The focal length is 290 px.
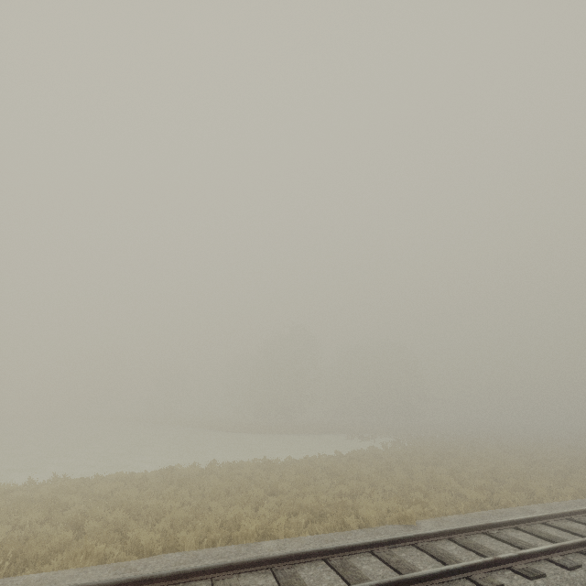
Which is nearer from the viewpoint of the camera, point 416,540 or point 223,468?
point 416,540

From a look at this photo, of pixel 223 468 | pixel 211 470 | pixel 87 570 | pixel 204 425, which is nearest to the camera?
pixel 87 570

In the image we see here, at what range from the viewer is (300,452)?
91.9 ft

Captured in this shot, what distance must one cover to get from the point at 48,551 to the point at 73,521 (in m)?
1.80

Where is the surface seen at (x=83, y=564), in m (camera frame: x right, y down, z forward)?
(-4.73, 6.14, 6.62)

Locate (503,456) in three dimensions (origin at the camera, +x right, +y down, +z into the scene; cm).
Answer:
(1587, 1234, 2212)

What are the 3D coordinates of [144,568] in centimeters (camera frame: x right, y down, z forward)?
(-324, 599, 638)

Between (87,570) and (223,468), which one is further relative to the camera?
(223,468)

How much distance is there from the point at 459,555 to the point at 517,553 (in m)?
1.22

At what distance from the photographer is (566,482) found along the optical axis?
14555 millimetres

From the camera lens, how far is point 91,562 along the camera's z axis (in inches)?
262

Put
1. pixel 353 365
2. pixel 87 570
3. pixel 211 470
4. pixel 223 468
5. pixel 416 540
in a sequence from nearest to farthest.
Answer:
pixel 87 570
pixel 416 540
pixel 211 470
pixel 223 468
pixel 353 365

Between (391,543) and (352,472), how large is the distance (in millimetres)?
9450

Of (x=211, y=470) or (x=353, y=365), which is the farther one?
(x=353, y=365)

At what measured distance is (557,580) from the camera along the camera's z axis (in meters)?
5.98

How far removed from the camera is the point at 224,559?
6.55 m

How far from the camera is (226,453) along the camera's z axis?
26.8m
